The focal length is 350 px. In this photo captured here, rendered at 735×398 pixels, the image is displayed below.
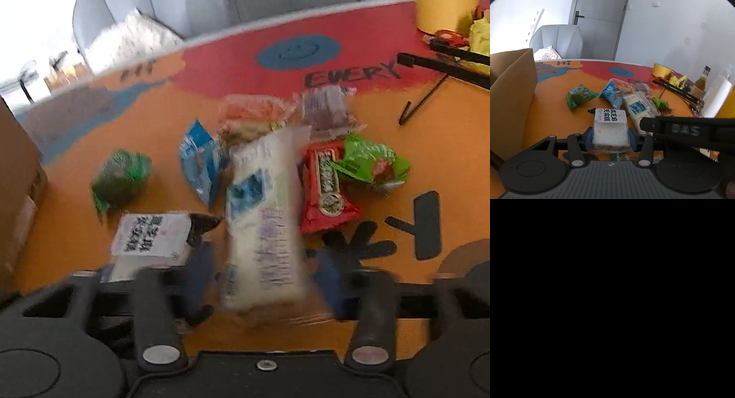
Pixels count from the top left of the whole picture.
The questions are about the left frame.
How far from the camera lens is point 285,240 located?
0.561 feet

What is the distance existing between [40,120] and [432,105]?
0.49m

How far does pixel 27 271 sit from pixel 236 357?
0.853 ft

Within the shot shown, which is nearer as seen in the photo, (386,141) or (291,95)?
(386,141)

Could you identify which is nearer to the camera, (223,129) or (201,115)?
(223,129)

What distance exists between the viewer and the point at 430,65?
0.28 meters

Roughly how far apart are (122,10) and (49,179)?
2.697 ft

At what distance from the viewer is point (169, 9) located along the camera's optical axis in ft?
3.06

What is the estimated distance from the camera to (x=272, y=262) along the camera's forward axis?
0.17 meters

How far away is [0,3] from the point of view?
5.044 feet

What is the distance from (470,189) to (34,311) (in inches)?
9.14

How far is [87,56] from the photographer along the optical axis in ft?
2.90

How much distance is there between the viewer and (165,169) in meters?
0.29

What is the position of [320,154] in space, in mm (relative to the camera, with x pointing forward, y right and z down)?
(221, 48, -28)

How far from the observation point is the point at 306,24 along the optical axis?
432mm

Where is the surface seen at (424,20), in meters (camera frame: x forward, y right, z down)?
(0.335, 0.207, -0.203)

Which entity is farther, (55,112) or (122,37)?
(122,37)
